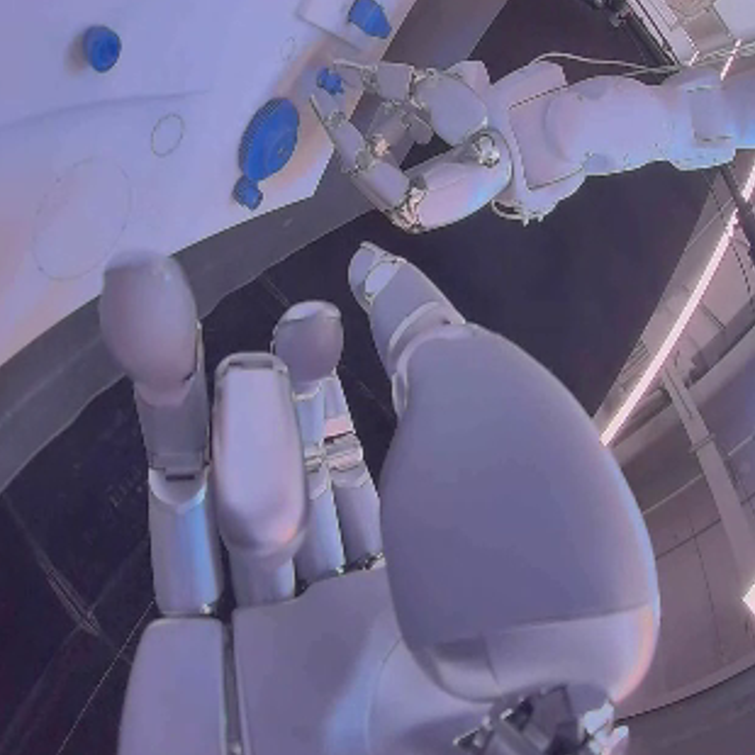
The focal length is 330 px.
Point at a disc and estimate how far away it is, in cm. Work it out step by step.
Position in the image: (269, 147)
Endpoints: (249, 181), (288, 103)
Size in the image = √((288 − 249)² + (181 − 103)²) = 87 px
Actual size ≈ 6.2 cm
Distance = focal length × actual size ÷ size in the image = 330 × 6.2 ÷ 87 = 23.5 cm
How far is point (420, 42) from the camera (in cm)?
36.5
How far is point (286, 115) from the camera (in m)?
0.230
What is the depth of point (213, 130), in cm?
18.5
